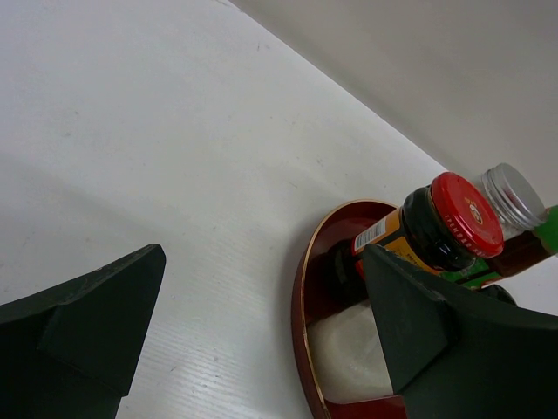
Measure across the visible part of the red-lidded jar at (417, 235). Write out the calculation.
Actual size ~ 14.0 cm
Edges: (324, 273), (489, 206)
Apparent size = sqrt((489 - 324)**2 + (273 - 206)**2) = 178 px
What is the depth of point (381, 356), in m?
0.21
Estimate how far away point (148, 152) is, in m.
0.28
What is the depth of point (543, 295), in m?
0.58
